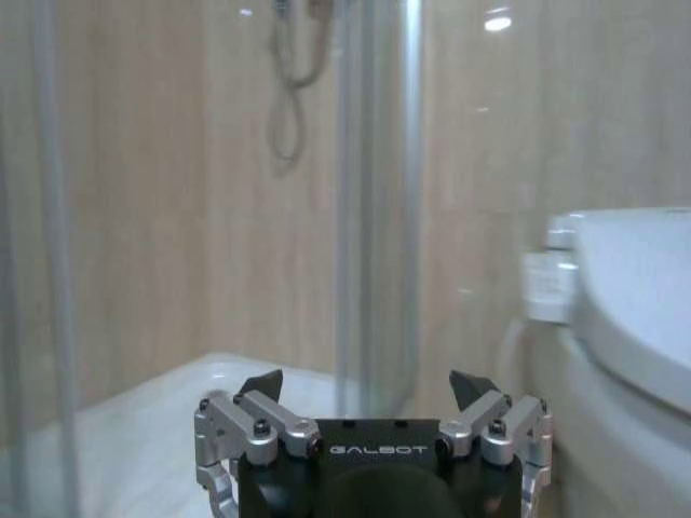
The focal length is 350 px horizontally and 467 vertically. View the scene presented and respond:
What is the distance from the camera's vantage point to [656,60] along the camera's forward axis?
72.5 centimetres

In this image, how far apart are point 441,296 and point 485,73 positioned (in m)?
0.424

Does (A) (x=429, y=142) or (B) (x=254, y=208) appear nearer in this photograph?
(A) (x=429, y=142)

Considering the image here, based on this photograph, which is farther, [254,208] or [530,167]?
[254,208]

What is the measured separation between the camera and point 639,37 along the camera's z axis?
734mm

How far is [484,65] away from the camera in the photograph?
846 millimetres

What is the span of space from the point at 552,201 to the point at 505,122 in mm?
177

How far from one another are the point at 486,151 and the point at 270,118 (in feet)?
2.083

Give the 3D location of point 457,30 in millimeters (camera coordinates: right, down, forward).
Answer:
(271, -442, 866)

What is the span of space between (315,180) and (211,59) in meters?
0.480

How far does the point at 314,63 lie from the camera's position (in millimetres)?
1025

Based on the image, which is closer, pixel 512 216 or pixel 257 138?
pixel 512 216

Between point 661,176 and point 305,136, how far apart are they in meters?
0.861

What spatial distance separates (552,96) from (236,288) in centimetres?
96.5

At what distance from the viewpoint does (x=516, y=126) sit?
0.829 metres

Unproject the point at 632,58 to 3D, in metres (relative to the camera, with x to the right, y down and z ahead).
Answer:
(0.606, -0.334, 0.741)

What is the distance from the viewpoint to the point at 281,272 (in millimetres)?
1093

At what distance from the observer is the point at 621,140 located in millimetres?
754

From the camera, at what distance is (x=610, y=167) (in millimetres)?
764

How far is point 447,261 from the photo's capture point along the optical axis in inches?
35.32

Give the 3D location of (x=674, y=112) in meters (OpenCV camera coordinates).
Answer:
(0.671, -0.239, 0.716)
